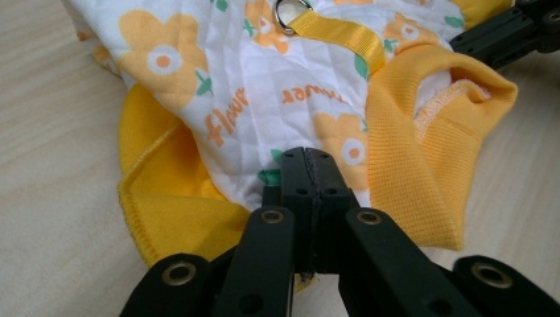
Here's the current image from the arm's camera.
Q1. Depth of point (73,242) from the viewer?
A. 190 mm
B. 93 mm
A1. B

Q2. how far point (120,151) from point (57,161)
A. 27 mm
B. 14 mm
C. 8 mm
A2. A

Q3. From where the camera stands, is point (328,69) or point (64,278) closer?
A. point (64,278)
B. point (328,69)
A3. A

